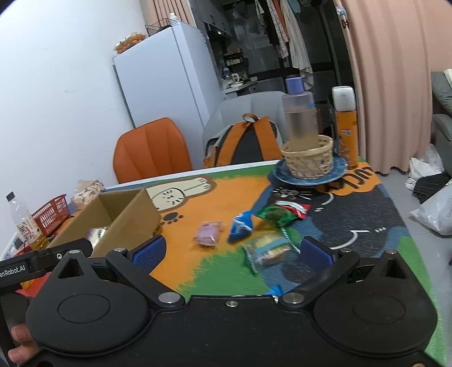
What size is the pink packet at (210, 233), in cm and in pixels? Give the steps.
Actual size ≈ 4.0 cm
Opposite edges: (197, 230), (219, 236)
Apparent size = √((219 − 197)² + (236 − 230)²) = 23 px
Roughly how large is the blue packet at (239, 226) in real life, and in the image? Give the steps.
Actual size ≈ 4.3 cm
Opposite edges: (239, 213), (240, 239)
Apparent size = √((240 − 239)² + (239 − 213)²) = 26 px
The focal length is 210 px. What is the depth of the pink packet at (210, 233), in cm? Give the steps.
Distance from the camera = focal length × actual size / apparent size = 210 × 4.0 / 23 = 36.5 cm
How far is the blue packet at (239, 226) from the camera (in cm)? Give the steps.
Distance from the camera = focal length × actual size / apparent size = 210 × 4.3 / 26 = 34.7 cm
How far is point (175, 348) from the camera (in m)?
0.037
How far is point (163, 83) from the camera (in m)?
1.118
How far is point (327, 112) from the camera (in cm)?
270.6
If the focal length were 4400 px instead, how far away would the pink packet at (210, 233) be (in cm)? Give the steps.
Distance from the camera = focal length × actual size / apparent size = 4400 × 4.0 / 23 = 765.2 cm
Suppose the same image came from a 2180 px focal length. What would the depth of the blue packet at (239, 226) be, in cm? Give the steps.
Distance from the camera = focal length × actual size / apparent size = 2180 × 4.3 / 26 = 360.5 cm
